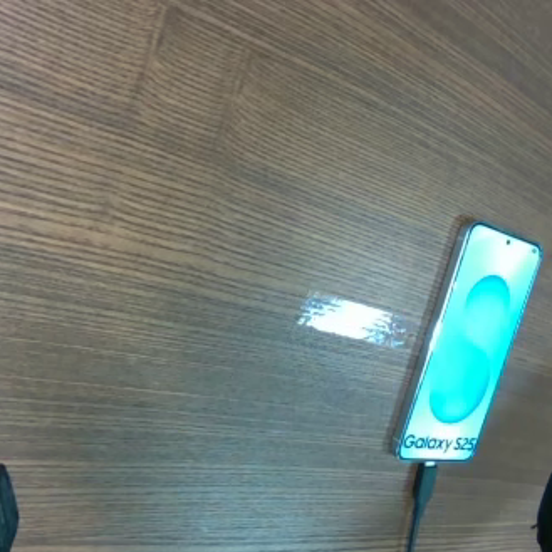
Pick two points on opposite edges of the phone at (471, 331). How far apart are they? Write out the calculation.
True size: about 14.3 cm
Endpoints: (427, 460), (505, 232)
Size in the image = sqrt((505 - 427)^2 + (460 - 232)^2) = 241 px
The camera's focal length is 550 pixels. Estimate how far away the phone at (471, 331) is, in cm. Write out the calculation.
Distance = focal length * true size / size in the image = 550 * 14.3 / 241 = 32.6 cm
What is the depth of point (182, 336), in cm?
23.6
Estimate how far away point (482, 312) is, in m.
0.320
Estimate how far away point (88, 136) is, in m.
0.198
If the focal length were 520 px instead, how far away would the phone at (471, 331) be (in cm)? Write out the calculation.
Distance = focal length * true size / size in the image = 520 * 14.3 / 241 = 30.9 cm
